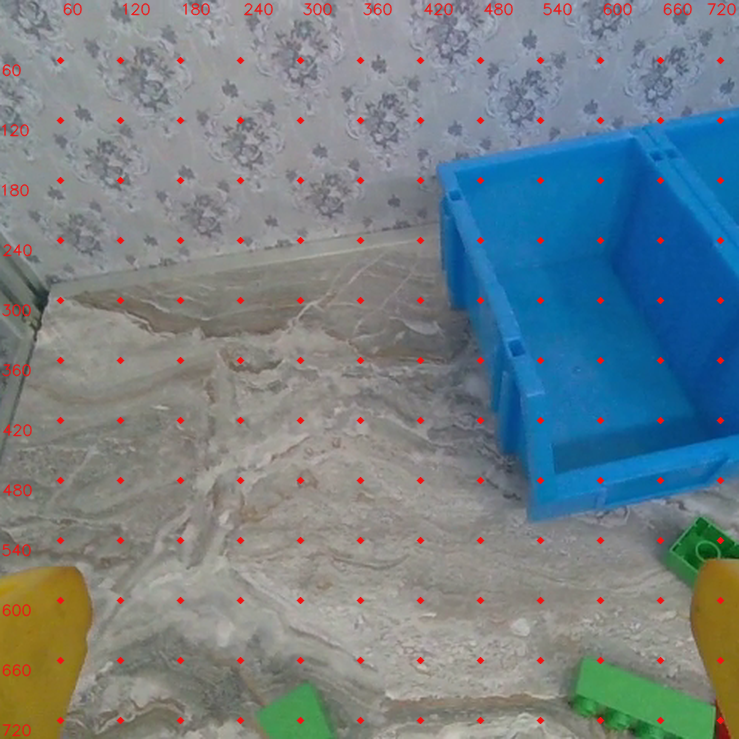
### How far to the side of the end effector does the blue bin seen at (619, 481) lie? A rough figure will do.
Right: 0.13 metres

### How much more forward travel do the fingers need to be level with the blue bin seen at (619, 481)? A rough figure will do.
0.21 metres

